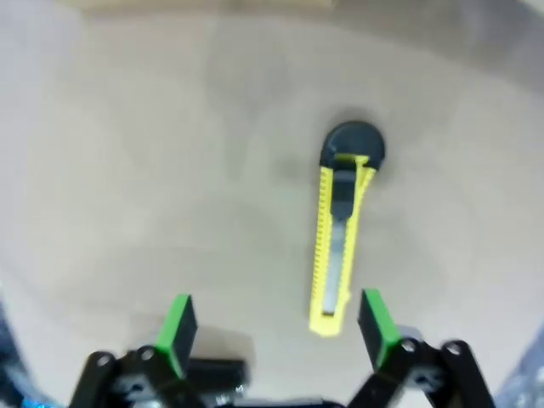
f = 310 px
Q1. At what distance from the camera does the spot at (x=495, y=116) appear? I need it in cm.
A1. About 15.9 centimetres.

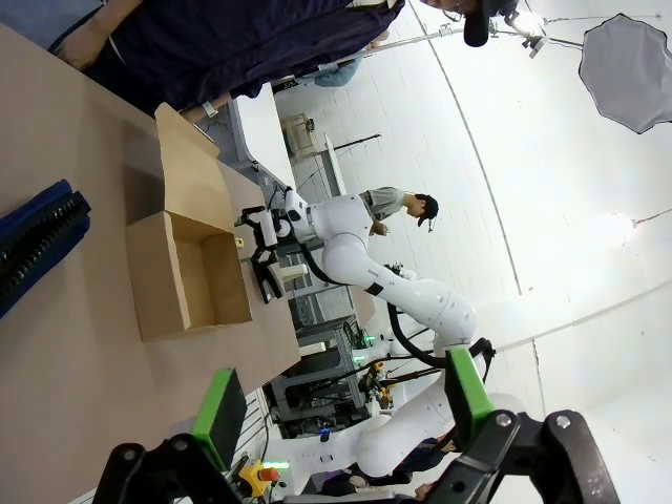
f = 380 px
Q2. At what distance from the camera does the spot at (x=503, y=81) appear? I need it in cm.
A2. About 400.9 centimetres.

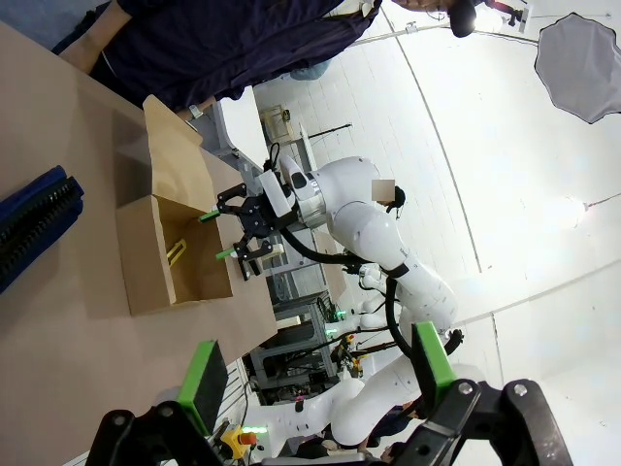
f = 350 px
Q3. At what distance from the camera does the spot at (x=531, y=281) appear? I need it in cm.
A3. About 367.0 centimetres.

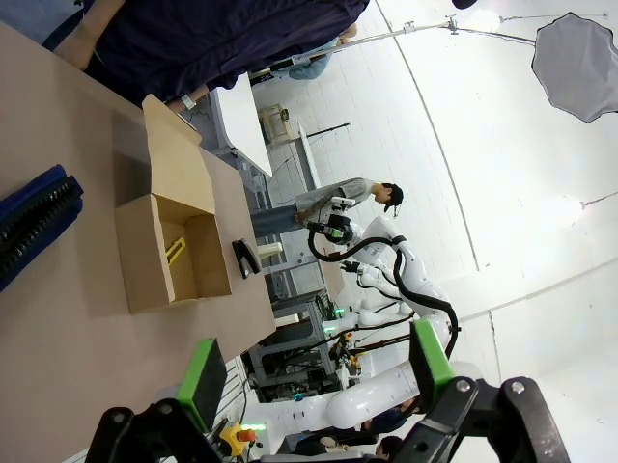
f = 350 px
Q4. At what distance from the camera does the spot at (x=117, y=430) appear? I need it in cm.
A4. About 8.1 centimetres.

